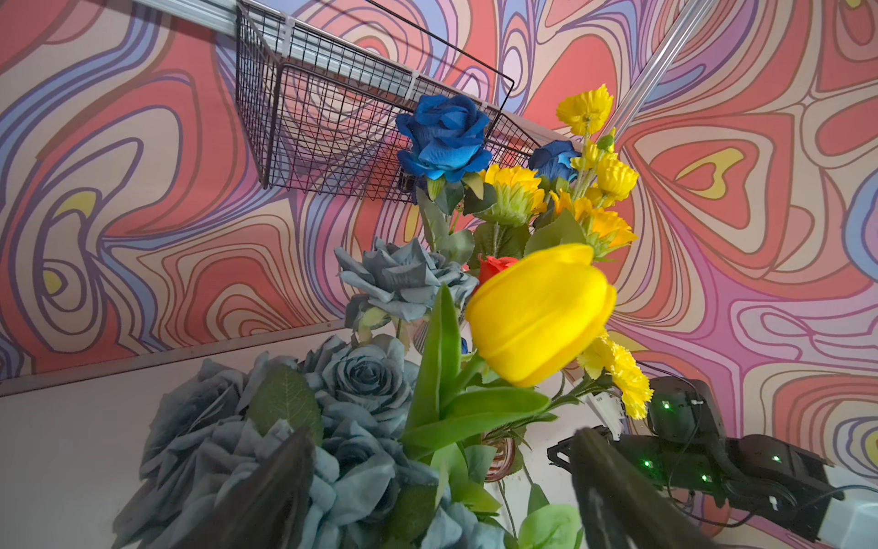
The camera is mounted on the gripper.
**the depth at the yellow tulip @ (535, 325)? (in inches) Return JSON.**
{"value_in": 3.4}

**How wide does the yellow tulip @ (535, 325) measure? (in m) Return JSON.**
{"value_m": 0.041}

